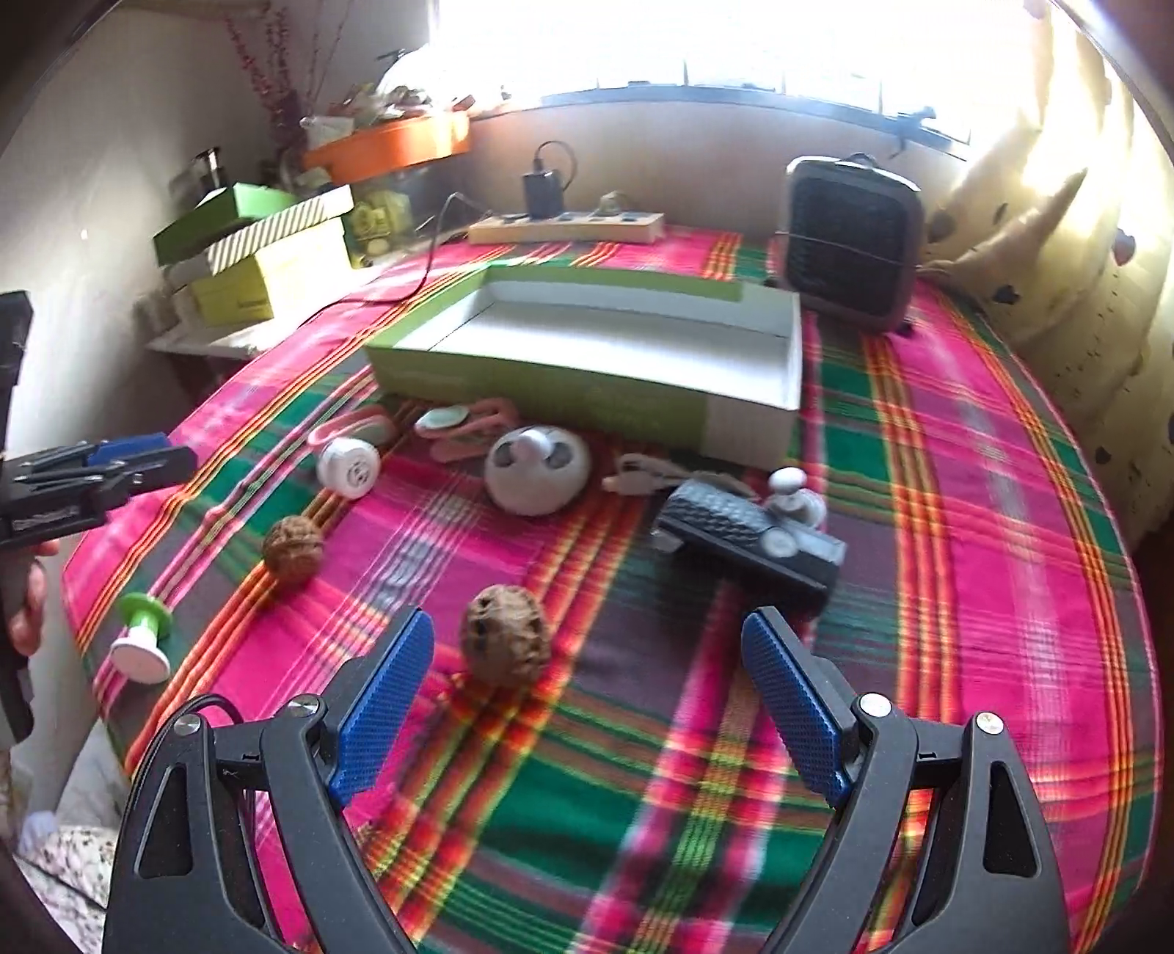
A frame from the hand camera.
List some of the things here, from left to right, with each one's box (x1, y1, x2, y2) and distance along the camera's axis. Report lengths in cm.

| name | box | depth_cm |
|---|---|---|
| orange plastic tray | [304, 112, 470, 185] | 46.6 |
| pink strap | [306, 407, 393, 454] | 22.1 |
| white round device | [317, 437, 381, 500] | 19.1 |
| green cardboard box | [366, 265, 802, 470] | 25.8 |
| power strip | [467, 212, 665, 244] | 46.3 |
| white round device | [484, 426, 591, 516] | 18.3 |
| white round cap | [511, 428, 553, 464] | 18.3 |
| black power adapter | [522, 139, 577, 219] | 48.5 |
| white cable | [602, 454, 758, 499] | 18.7 |
| black plastic device | [652, 479, 847, 611] | 13.5 |
| white round cap | [768, 467, 807, 495] | 15.1 |
| black portable heater | [778, 153, 925, 331] | 25.4 |

